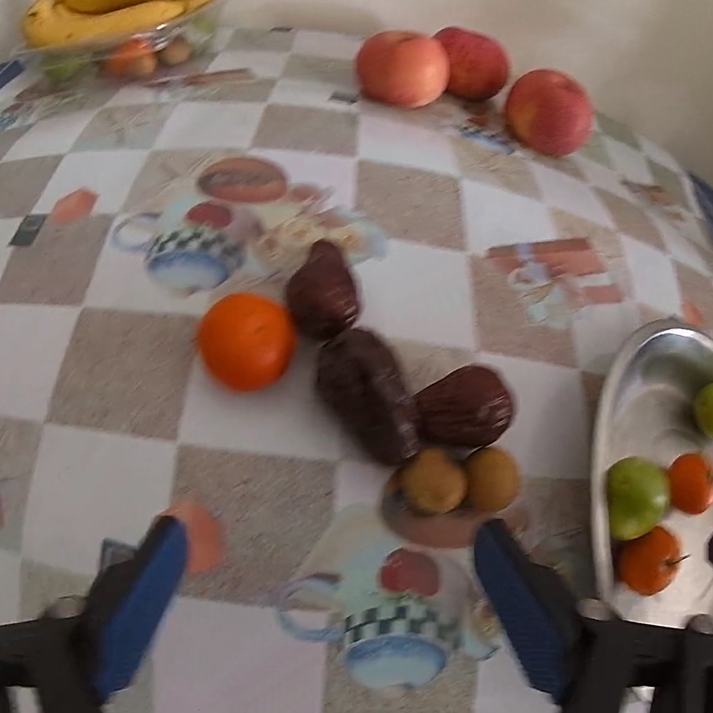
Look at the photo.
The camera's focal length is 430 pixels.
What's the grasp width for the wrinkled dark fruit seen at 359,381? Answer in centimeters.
2.8 centimeters

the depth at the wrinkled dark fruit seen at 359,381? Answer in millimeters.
151 millimeters

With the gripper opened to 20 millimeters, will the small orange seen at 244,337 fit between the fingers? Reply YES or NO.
NO

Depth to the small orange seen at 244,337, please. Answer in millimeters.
153 millimeters

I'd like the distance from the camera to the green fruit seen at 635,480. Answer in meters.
0.143 meters

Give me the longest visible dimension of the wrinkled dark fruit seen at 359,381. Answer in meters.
0.053 meters

